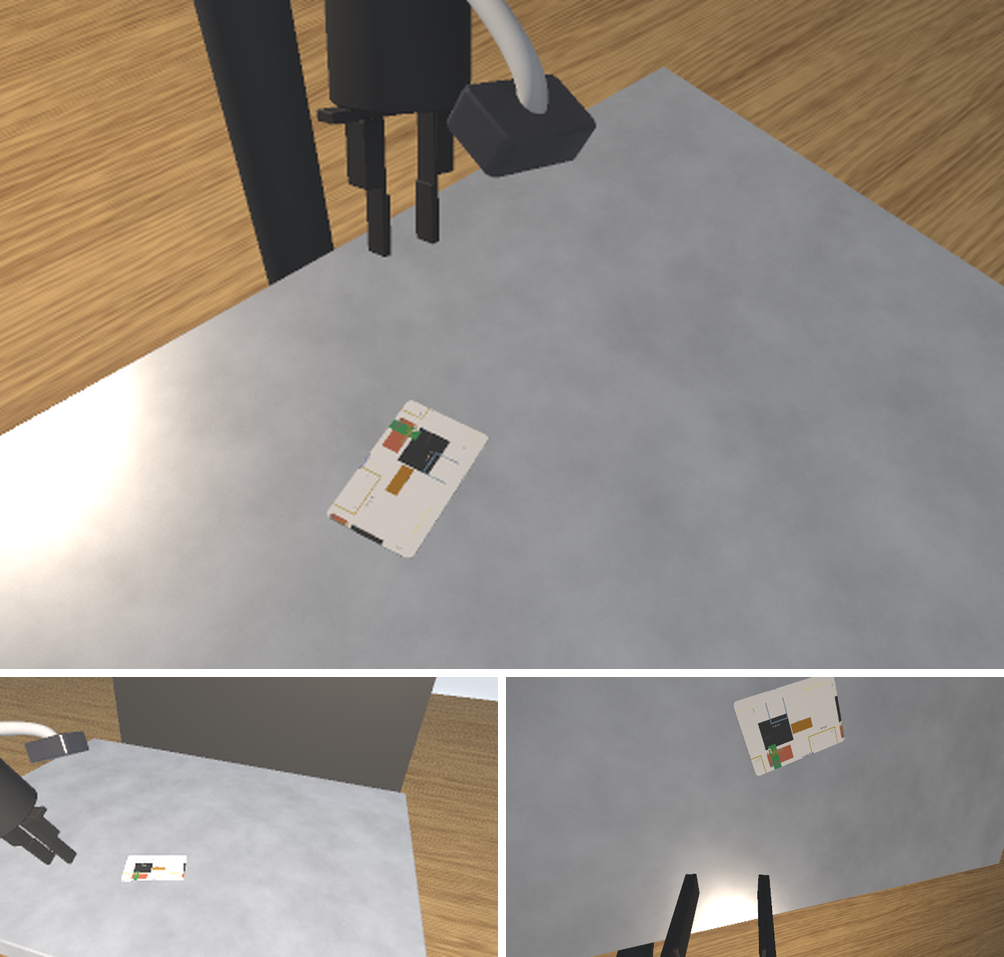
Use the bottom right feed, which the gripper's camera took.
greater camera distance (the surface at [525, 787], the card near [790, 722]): The card near [790, 722]
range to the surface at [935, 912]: 152.6 cm
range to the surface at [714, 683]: 14.8 cm
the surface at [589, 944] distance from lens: 15.9 cm
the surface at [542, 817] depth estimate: 13.3 cm
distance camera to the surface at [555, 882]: 14.3 cm
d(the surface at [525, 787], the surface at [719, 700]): 12.5 cm
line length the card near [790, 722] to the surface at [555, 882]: 19.3 cm
